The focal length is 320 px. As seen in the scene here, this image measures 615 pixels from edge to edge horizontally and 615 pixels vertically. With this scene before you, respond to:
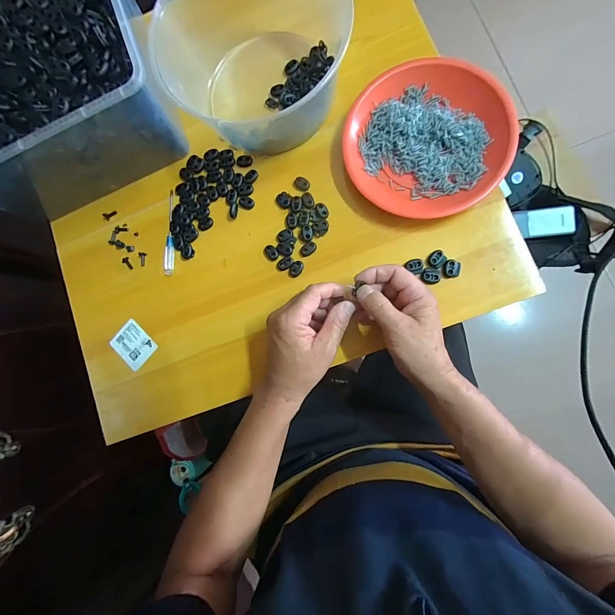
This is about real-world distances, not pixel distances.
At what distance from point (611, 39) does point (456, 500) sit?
1648mm

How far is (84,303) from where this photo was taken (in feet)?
1.489

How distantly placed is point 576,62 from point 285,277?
1.582m

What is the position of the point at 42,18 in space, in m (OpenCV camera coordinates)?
(-0.314, -0.343, 0.375)

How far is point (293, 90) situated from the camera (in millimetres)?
424

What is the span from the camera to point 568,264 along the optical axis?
1.983 feet

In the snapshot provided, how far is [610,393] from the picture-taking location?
0.869 m

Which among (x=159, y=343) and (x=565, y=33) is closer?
(x=159, y=343)

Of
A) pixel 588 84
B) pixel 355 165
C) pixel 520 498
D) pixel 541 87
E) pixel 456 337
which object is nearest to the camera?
pixel 520 498

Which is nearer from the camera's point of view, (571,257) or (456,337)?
(456,337)

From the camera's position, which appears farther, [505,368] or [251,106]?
[505,368]

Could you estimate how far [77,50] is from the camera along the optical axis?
14.18 inches

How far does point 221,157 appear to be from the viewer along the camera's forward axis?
44.1cm

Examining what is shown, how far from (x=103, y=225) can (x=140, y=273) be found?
94 mm

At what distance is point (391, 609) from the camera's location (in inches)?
8.37

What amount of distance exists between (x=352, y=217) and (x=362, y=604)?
381 mm

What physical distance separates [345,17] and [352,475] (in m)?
0.505

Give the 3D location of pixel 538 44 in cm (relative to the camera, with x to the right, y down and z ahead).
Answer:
(93.4, -106.2, 127.4)

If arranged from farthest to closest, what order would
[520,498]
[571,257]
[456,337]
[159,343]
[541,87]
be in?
[541,87], [571,257], [456,337], [159,343], [520,498]

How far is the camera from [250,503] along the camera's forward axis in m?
0.334

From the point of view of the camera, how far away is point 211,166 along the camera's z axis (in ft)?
1.448

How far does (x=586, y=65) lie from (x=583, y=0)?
0.215 m

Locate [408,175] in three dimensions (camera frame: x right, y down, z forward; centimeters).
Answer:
(12.7, -16.5, 39.7)
